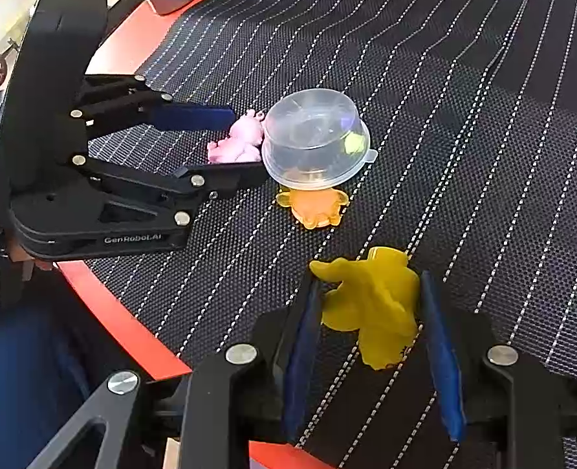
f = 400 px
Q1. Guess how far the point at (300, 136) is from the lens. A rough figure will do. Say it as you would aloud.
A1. nineteen centimetres

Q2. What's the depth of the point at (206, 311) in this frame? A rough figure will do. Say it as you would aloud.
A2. twenty-one centimetres

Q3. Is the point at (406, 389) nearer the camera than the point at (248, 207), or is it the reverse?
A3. the point at (406, 389)

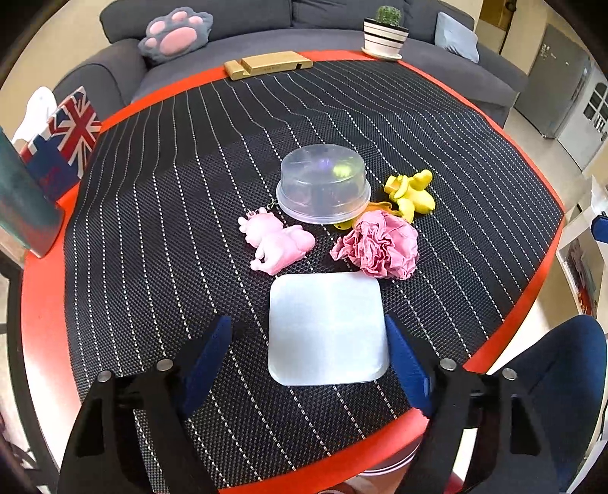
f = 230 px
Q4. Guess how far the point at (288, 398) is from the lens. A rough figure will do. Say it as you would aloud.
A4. ten centimetres

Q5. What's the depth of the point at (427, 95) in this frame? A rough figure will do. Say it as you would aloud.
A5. twenty-six centimetres

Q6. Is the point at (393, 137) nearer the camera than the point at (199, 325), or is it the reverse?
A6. the point at (199, 325)

